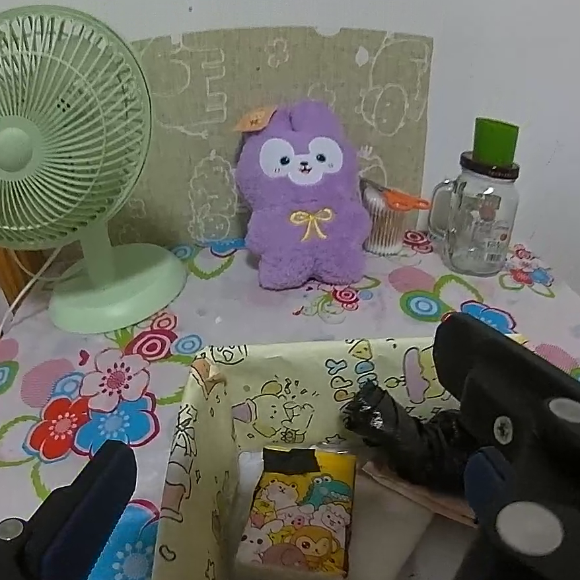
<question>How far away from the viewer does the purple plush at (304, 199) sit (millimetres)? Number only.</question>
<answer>403</answer>
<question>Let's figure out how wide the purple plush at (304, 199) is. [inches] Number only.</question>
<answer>4.9</answer>
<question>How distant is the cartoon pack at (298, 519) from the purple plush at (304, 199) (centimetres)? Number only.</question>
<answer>31.8</answer>
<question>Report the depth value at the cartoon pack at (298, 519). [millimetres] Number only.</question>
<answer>176</answer>
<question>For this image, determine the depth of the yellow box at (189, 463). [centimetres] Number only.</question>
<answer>16.3</answer>
